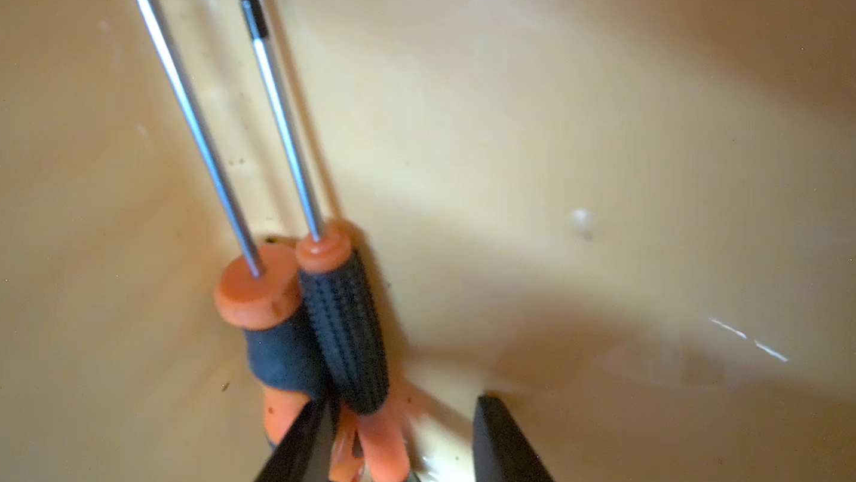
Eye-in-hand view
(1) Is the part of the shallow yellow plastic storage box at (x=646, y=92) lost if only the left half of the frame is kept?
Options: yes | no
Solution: yes
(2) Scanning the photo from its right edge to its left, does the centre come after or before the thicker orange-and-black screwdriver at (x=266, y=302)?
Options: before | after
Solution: before
